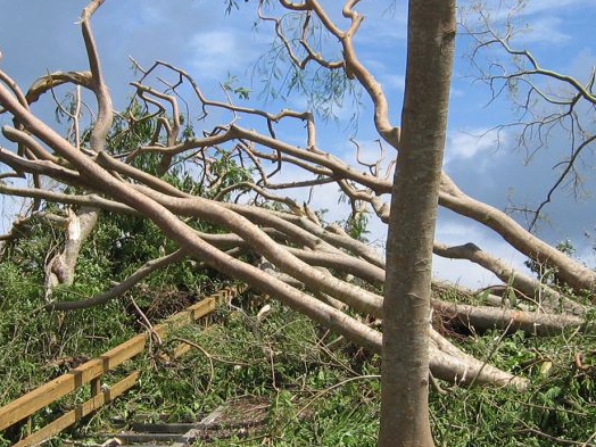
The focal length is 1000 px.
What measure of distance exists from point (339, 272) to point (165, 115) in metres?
4.80

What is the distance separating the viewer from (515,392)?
8242mm

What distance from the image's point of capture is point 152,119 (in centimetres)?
1502

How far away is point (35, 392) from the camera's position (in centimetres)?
927

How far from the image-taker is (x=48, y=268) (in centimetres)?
1300

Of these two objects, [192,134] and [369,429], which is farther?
[192,134]

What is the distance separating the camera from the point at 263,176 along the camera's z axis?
46.3ft

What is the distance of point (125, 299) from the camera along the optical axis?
11978 mm

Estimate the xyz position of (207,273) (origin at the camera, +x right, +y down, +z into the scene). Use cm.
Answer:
(-120, 67, 1328)

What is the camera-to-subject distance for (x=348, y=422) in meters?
8.40

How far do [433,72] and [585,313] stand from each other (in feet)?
13.1

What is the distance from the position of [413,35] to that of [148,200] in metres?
3.07

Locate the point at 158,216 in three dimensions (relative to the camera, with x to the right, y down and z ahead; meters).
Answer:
(-1.17, -0.06, 8.37)

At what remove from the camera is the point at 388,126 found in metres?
11.4

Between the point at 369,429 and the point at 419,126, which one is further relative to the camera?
the point at 369,429

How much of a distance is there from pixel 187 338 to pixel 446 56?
5.65 m

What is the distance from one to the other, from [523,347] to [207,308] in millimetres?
4131

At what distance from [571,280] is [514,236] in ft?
2.59

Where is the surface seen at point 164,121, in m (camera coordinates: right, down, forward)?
(-1.94, -1.48, 14.46)

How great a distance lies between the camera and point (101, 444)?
971 cm

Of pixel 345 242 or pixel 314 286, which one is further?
pixel 345 242

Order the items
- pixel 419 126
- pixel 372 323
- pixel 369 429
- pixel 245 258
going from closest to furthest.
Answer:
pixel 419 126 → pixel 369 429 → pixel 372 323 → pixel 245 258

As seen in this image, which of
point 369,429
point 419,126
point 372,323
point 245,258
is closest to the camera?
point 419,126
